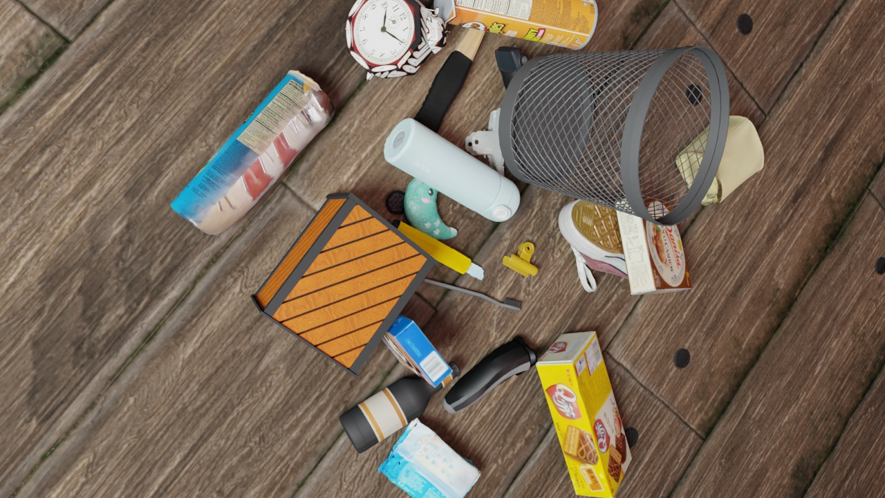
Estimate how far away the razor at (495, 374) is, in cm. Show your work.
Edge pixels: (443, 406), (534, 350)
Actual span across the view ≈ 15.9 cm
Apparent span = √((534 − 443)² + (406 − 350)²) = 107 px
Focal length ≈ 630 px
Distance from the camera = focal length × actual span ÷ apparent span = 630 × 15.9 ÷ 107 = 93.6 cm
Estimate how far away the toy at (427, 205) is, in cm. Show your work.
Edge pixels: (413, 178), (442, 240)
Actual span across the view ≈ 9.7 cm
Apparent span = √((442 − 413)² + (240 − 178)²) = 68 px
Distance from the camera = focal length × actual span ÷ apparent span = 630 × 9.7 ÷ 68 = 89.9 cm
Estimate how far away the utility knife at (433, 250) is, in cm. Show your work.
Edge pixels: (393, 224), (483, 273)
Actual span across the view ≈ 14.7 cm
Apparent span = √((483 − 393)² + (273 − 224)²) = 102 px
Distance from the camera = focal length × actual span ÷ apparent span = 630 × 14.7 ÷ 102 = 90.8 cm
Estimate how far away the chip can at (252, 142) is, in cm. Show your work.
Edge pixels: (319, 85), (193, 225)
Actual span across the view ≈ 23.7 cm
Apparent span = √((319 − 193)² + (225 − 85)²) = 188 px
Distance from the camera = focal length × actual span ÷ apparent span = 630 × 23.7 ÷ 188 = 79.4 cm
